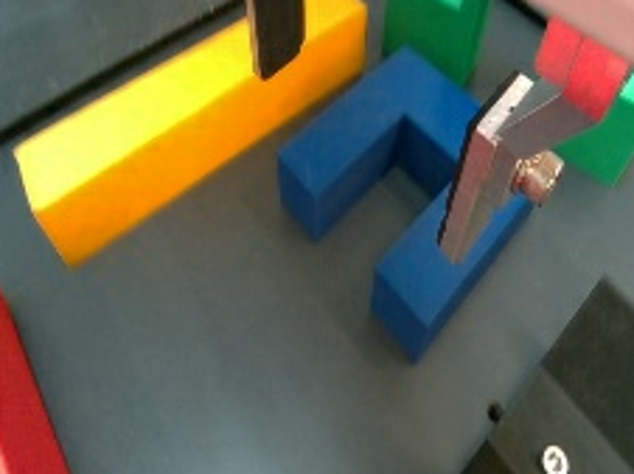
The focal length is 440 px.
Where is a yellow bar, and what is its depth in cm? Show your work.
Location: (91, 178)
Edge pixels: (34, 213), (365, 14)
Apparent size = sqrt((365 - 34)^2 + (213 - 14)^2) = 386 px
Actual size: about 19.6 cm
Depth = focal length * actual size / apparent size = 440 * 19.6 / 386 = 22.3 cm
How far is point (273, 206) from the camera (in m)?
0.245
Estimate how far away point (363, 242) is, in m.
0.235
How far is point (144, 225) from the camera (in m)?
0.238
